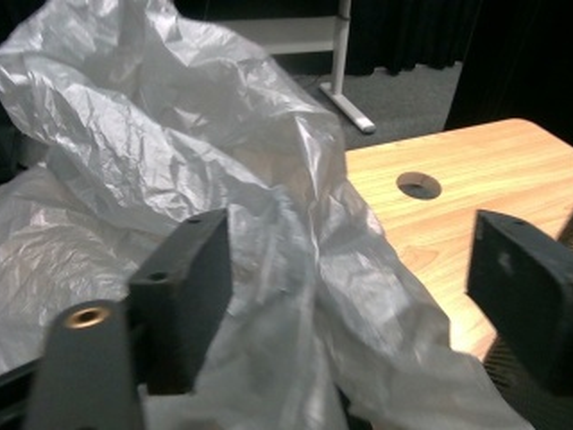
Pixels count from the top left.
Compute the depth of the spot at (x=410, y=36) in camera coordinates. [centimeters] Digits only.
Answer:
216
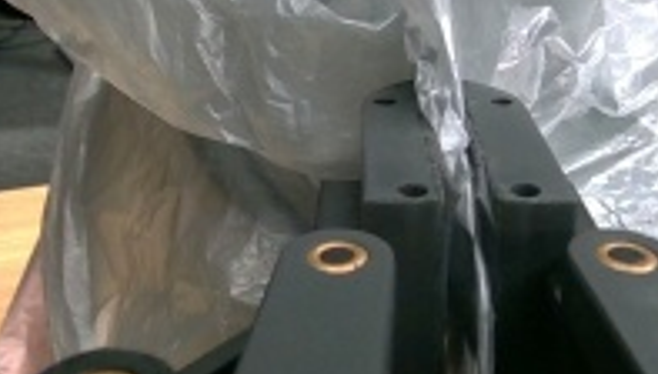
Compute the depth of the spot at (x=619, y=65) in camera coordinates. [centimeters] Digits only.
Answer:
14
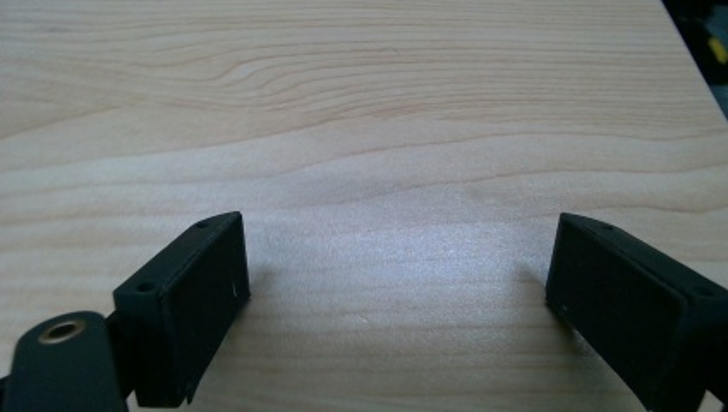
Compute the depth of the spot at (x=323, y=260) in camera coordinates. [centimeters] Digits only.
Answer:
10
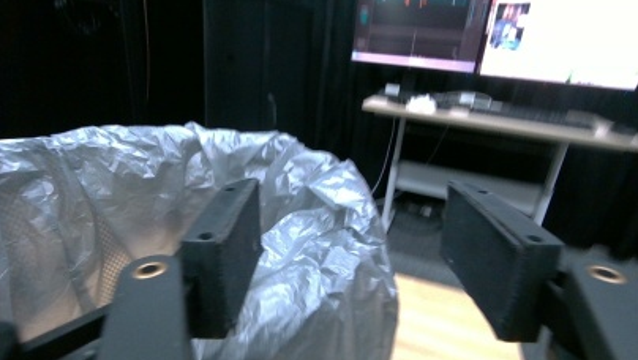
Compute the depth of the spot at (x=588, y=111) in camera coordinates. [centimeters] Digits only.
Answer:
165
